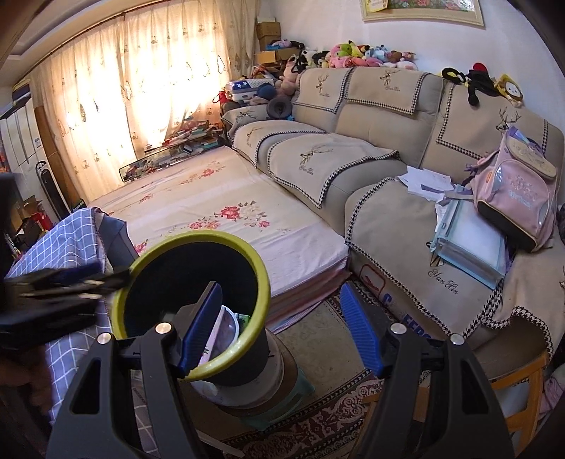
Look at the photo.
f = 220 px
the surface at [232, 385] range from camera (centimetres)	33.6
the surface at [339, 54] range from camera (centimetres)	131.9
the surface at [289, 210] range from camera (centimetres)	117.5
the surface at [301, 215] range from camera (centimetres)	113.0
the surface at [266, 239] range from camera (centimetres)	102.0
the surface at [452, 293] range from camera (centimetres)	45.1
